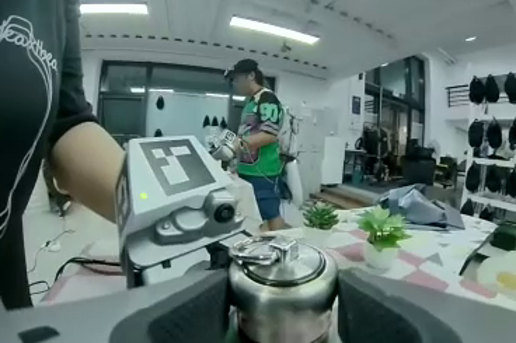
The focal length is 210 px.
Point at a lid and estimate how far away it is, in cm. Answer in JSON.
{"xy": [278, 262], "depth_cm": 9.0}
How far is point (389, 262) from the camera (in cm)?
30.4
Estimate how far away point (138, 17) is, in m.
2.362
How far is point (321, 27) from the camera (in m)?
2.792
